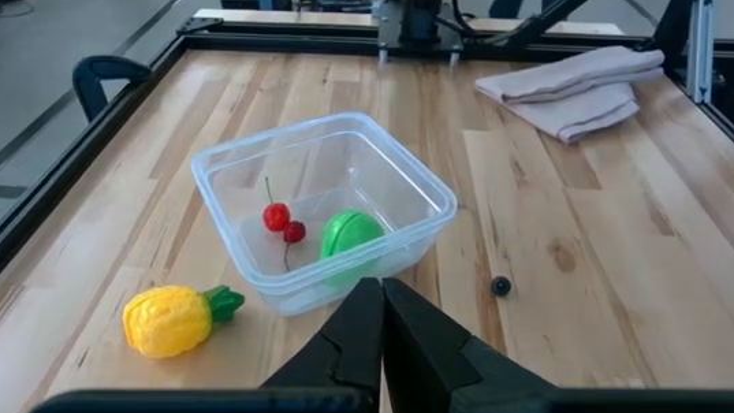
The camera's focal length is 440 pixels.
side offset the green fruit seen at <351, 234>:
0.3 in to the left.
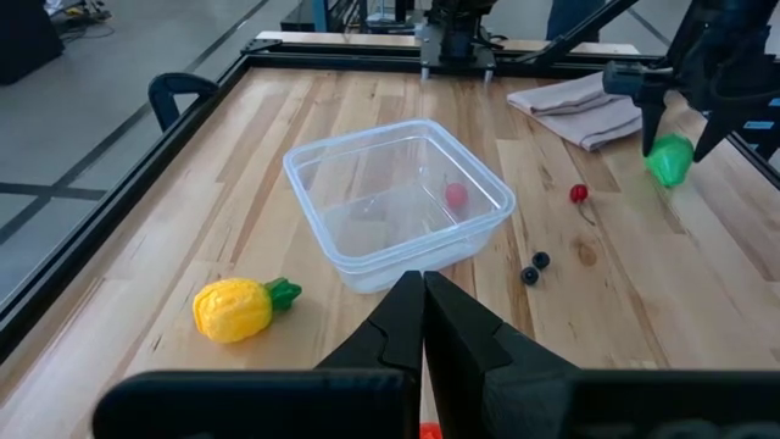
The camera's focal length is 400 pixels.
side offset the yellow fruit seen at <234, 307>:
5.0 in to the left.
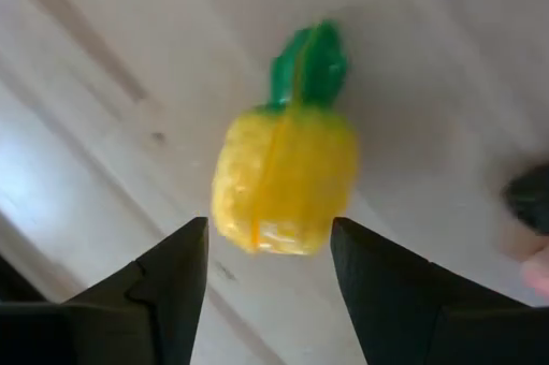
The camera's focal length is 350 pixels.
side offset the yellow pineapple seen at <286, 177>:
0.1 in to the right.
